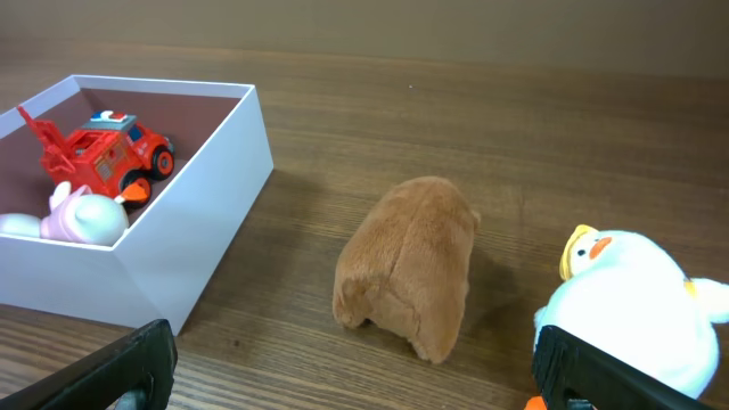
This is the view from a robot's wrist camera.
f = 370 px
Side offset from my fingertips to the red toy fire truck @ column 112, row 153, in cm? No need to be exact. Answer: left by 21 cm
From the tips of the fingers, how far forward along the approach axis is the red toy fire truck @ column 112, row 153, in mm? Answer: 226 mm
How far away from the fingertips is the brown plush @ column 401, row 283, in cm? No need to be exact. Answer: 10 cm
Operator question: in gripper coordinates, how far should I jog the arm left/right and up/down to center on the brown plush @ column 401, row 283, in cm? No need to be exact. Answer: right by 2 cm, then down by 5 cm
